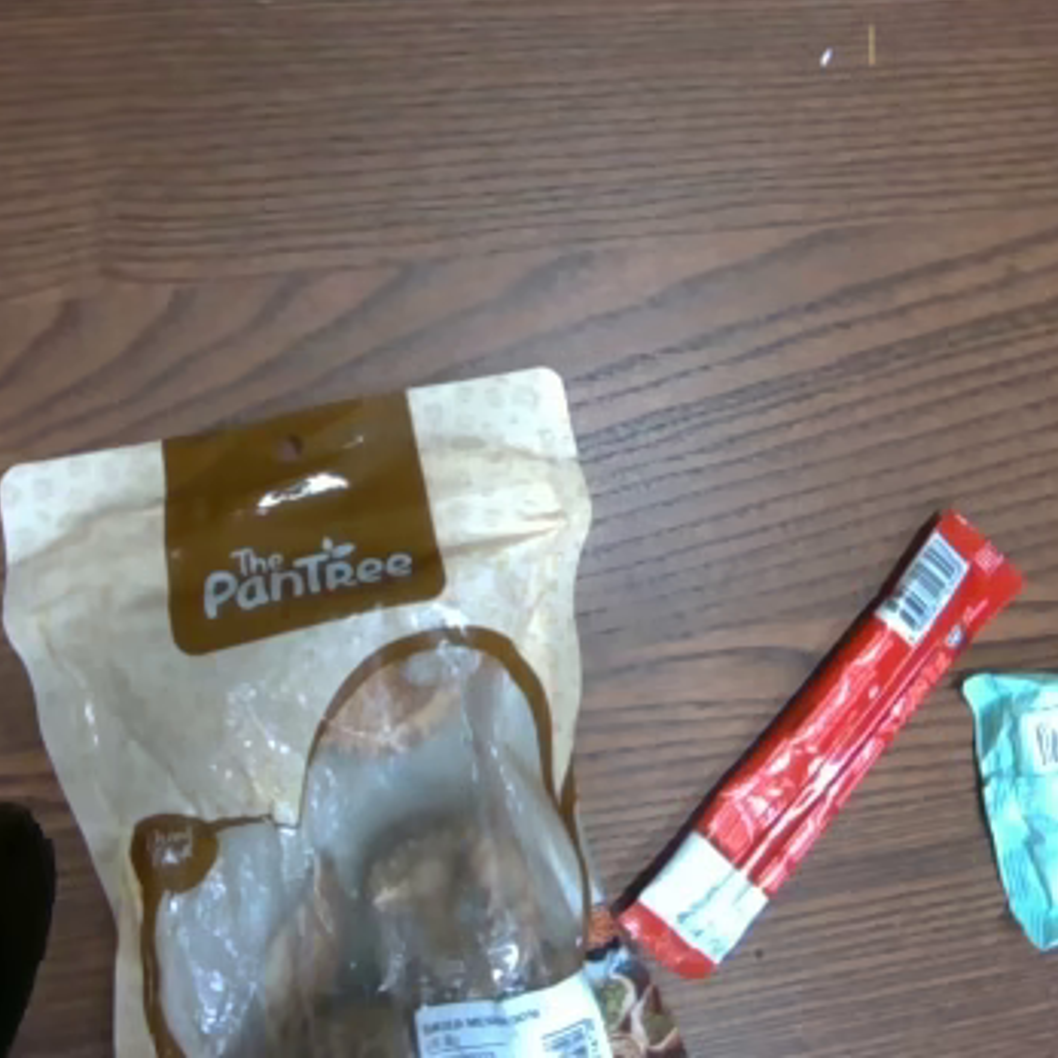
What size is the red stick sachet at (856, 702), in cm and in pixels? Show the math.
Actual size ≈ 15.8 cm
Endpoints: (653, 956), (987, 540)
Apparent size = √((987 − 653)² + (956 − 540)²) = 533 px
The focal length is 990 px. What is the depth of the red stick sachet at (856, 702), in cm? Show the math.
Depth = focal length × actual size / apparent size = 990 × 15.8 / 533 = 29.3 cm
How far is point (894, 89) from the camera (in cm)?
32.0
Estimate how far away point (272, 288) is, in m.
0.28
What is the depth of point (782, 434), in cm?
30.5
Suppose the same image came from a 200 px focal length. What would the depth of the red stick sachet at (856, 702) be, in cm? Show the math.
Depth = focal length × actual size / apparent size = 200 × 15.8 / 533 = 5.9 cm
